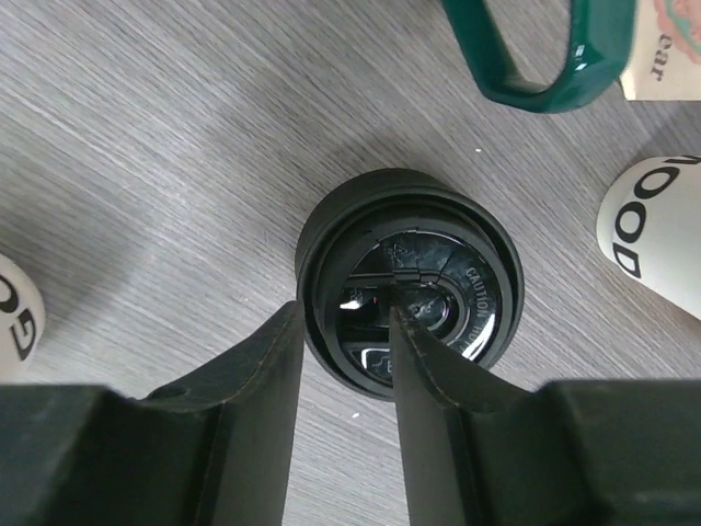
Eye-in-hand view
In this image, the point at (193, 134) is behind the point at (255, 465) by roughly 9.8 cm.
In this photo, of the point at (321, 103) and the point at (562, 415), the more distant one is the point at (321, 103).
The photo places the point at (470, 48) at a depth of 13.3 cm.
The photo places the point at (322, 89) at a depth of 17.5 cm.
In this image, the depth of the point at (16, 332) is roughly 15.5 cm.
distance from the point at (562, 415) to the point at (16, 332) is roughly 18.5 cm
